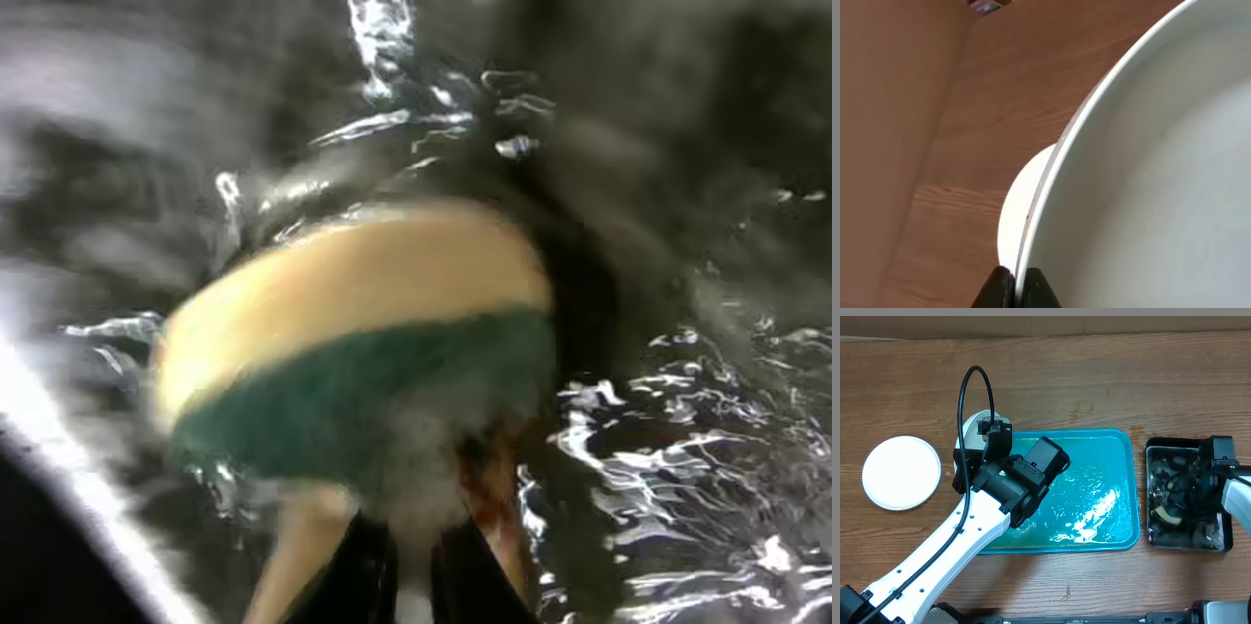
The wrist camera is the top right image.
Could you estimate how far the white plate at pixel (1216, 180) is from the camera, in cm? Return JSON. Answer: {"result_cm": 13.2}
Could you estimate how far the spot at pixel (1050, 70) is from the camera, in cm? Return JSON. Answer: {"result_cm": 53.5}
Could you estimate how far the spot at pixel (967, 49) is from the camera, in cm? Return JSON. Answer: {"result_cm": 76.2}
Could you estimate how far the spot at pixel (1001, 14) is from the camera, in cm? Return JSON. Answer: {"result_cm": 71.9}
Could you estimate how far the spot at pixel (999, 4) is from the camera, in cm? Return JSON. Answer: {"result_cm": 77.6}
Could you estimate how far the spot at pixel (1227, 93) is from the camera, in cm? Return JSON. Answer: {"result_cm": 12.9}
